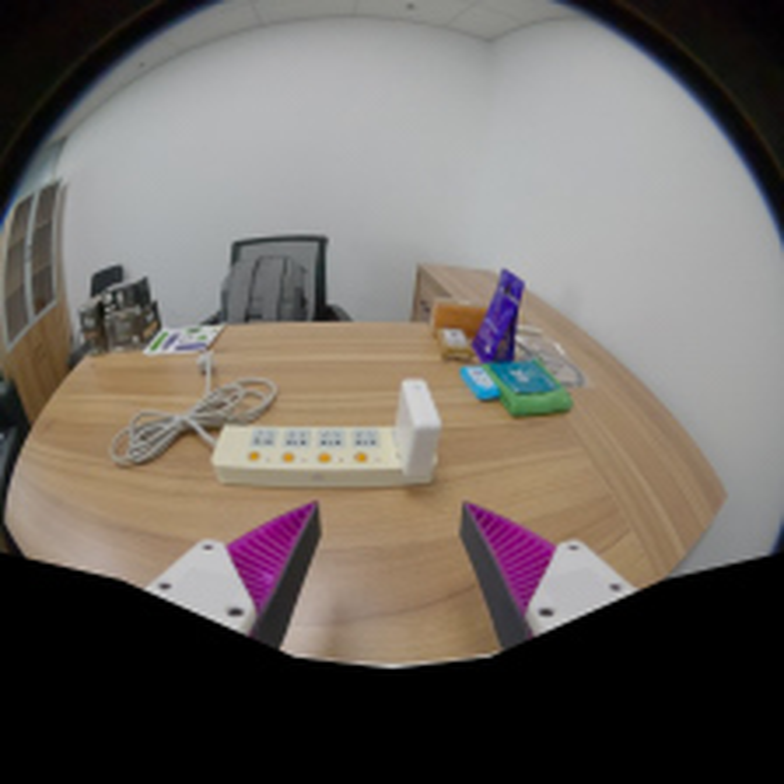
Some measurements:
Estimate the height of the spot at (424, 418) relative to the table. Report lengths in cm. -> 11.2
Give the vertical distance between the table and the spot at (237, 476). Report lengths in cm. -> 1.7
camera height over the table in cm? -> 29.1
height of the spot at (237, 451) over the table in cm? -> 3.2
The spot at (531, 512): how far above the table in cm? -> 0.0
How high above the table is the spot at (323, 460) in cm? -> 3.2
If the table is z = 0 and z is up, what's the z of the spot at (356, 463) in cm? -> 3.2
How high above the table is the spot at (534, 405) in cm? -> 1.8
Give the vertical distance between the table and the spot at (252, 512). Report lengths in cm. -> 0.0
